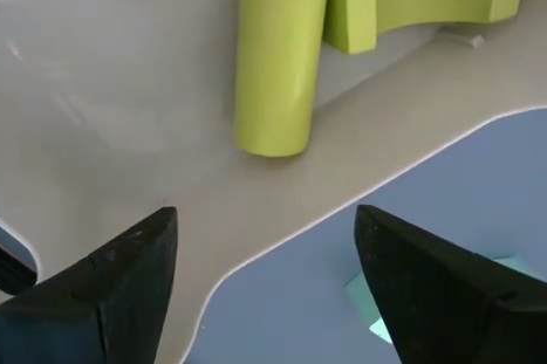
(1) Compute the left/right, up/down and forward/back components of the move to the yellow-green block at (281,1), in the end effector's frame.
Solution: Right 0.5 cm, up 6.1 cm, forward 3.0 cm
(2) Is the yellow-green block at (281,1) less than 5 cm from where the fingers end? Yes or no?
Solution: No
